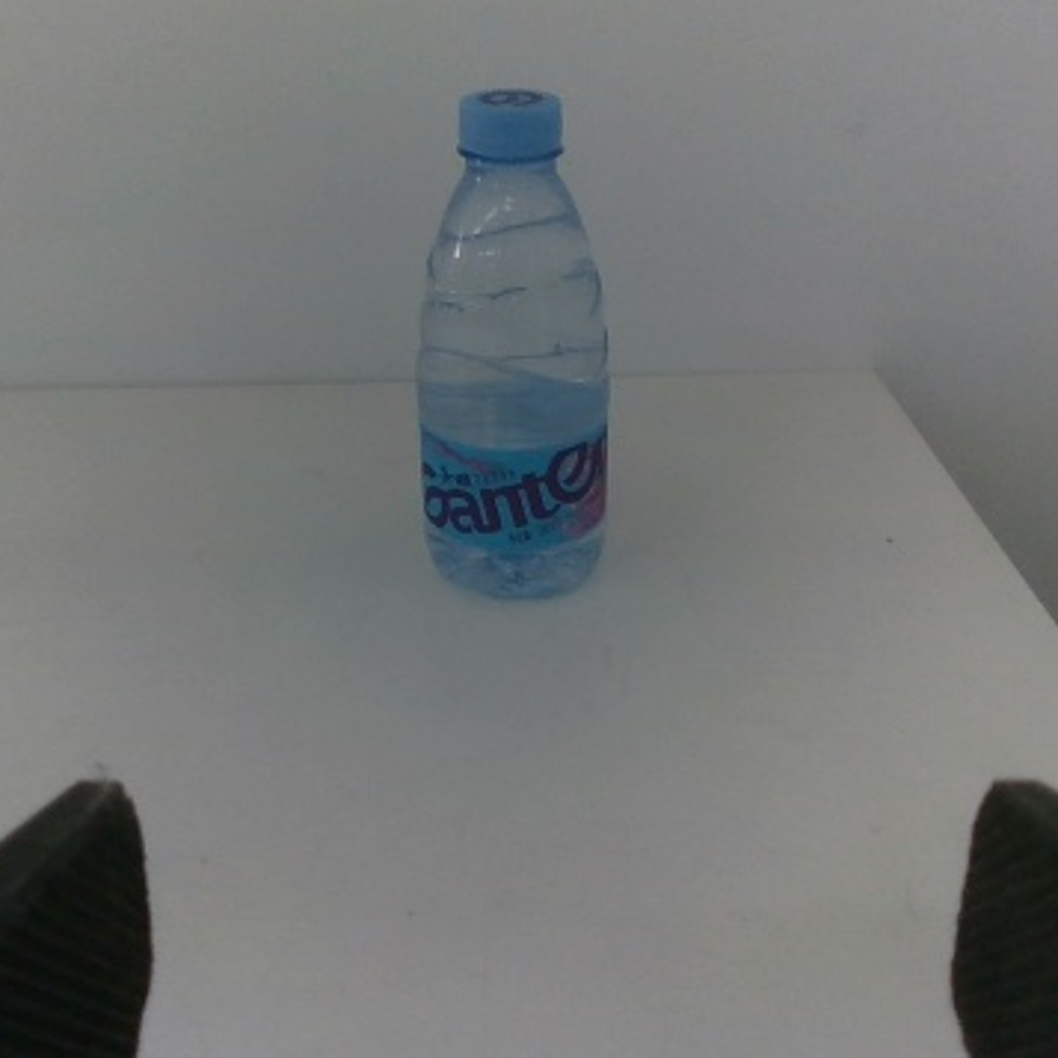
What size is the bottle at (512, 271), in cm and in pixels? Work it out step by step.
Actual size ≈ 16.5 cm
Edges: (512, 90), (512, 597)
Apparent size = 597 − 90 = 507 px
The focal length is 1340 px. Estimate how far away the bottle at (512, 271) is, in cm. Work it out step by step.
Depth = focal length × actual size / apparent size = 1340 × 16.5 / 507 = 43.6 cm
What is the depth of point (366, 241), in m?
0.603
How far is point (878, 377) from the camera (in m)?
0.637
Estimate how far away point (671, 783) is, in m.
0.383
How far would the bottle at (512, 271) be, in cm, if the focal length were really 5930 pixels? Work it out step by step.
Depth = focal length × actual size / apparent size = 5930 × 16.5 / 507 = 193.0 cm
